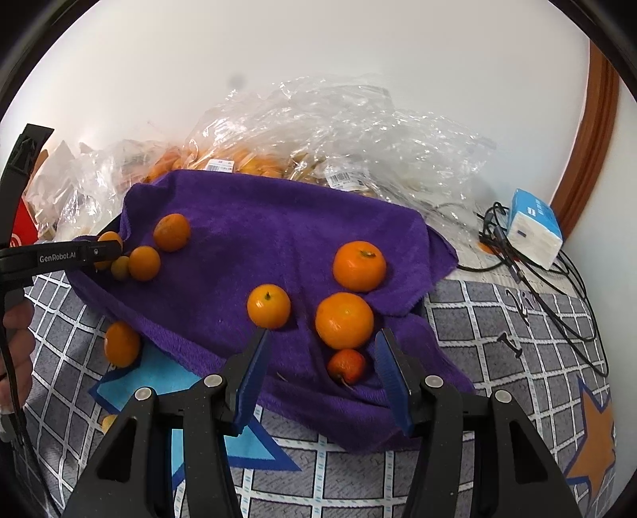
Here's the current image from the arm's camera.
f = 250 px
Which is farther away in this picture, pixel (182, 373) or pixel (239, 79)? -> pixel (239, 79)
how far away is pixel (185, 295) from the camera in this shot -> about 18.4 centimetres
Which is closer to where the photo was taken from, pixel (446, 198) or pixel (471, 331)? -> pixel (471, 331)
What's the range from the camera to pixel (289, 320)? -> about 17.5 centimetres
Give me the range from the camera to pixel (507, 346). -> about 16.3 centimetres
